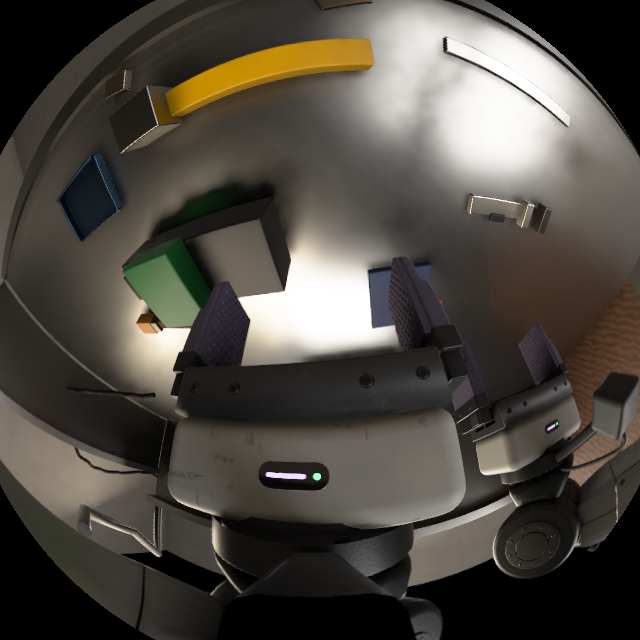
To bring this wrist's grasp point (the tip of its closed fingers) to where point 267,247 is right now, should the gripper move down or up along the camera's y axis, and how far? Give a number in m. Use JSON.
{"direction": "up", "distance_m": 0.047}

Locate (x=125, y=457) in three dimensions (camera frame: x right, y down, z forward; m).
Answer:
(-1.142, 0.807, 0.715)

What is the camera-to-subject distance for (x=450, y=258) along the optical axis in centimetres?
26.0

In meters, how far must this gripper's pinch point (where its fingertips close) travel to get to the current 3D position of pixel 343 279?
0.17

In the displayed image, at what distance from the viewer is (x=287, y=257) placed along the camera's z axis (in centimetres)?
24.0

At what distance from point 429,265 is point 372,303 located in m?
0.10

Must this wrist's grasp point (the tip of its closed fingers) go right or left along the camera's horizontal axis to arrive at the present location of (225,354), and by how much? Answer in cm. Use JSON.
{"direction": "left", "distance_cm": 4.6}

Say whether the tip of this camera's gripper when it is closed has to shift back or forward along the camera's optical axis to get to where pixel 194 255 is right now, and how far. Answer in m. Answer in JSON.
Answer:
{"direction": "forward", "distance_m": 0.052}

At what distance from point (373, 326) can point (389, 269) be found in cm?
11.6

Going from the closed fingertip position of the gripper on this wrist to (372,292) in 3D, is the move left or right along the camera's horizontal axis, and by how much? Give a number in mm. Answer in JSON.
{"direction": "right", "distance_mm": 79}

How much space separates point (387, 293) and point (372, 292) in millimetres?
23

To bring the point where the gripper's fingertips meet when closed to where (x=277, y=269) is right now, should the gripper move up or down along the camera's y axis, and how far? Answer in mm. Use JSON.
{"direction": "up", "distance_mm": 31}

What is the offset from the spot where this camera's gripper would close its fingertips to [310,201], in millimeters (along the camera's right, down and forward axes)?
(-5, -110, 78)

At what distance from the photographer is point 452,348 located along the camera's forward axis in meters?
0.07

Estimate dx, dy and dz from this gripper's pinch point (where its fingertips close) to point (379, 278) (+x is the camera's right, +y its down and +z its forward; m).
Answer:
(0.084, -0.038, 0.148)

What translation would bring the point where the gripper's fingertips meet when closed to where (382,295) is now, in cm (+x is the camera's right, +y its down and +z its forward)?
(9.5, -1.8, 17.2)

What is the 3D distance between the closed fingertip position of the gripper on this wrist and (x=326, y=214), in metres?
0.14

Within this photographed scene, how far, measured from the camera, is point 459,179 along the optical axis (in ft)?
0.57

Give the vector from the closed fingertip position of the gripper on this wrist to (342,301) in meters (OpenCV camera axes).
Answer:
(0.039, -0.011, 0.194)

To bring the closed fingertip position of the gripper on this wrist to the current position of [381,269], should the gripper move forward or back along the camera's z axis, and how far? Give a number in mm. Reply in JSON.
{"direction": "forward", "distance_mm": 142}
